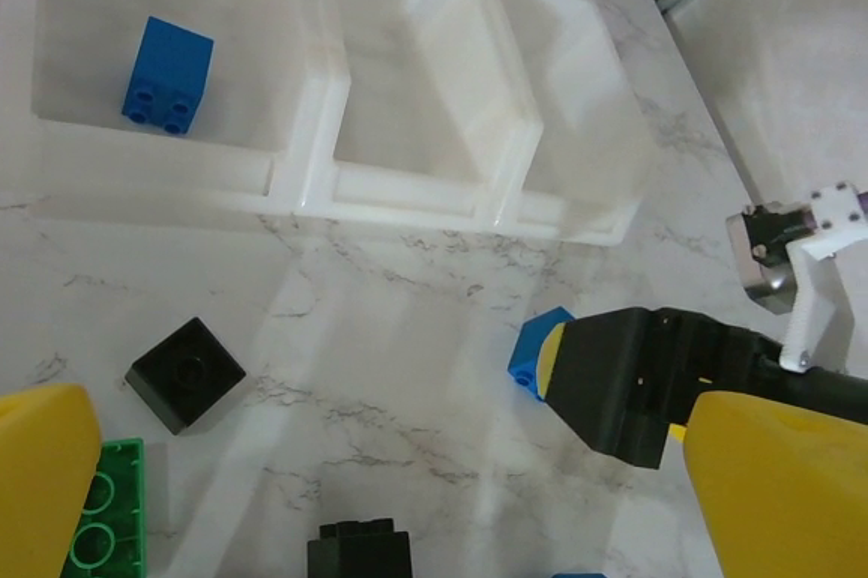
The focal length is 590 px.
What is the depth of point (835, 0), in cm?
60.4
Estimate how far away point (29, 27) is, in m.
0.205
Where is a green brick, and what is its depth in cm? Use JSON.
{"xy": [105, 568], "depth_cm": 18.9}
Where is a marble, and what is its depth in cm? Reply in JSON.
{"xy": [379, 407], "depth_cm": 28.8}
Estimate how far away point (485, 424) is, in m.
0.316
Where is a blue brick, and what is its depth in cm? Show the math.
Location: (168, 80)
Endpoints: (155, 124), (183, 29)
Size in the image = √((183 − 155)² + (124 − 29)²) = 99 px
Real size ≈ 4.8 cm
Depth = focal length × real size ÷ size in the image = 590 × 4.8 ÷ 99 = 28.6 cm
